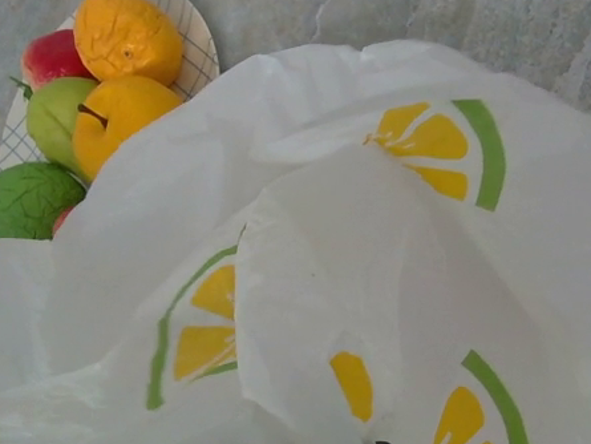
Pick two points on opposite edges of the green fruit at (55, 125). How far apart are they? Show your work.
True size ~ 5.7 cm
Opposite edges: (49, 158), (66, 77)
Size in pixels = sqrt((66 - 49)**2 + (158 - 77)**2) = 83 px
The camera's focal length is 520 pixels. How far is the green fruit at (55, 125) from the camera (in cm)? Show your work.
Depth = focal length * true size / size in pixels = 520 * 5.7 / 83 = 35.7 cm
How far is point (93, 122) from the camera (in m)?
0.320
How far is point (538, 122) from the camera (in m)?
0.195
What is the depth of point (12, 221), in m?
0.352
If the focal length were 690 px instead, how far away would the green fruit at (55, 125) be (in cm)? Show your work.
Depth = focal length * true size / size in pixels = 690 * 5.7 / 83 = 47.4 cm
